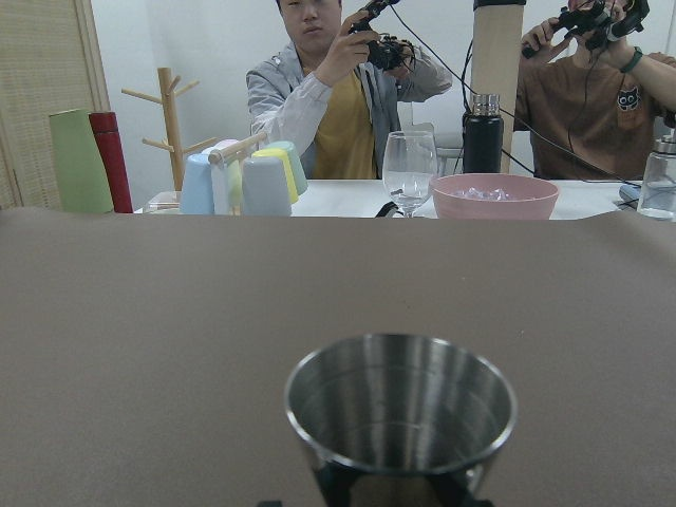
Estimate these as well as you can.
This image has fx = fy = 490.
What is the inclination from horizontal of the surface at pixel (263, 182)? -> ~81 degrees
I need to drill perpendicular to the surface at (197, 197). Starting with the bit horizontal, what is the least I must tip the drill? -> ~7 degrees
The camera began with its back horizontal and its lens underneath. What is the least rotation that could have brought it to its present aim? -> ~69 degrees
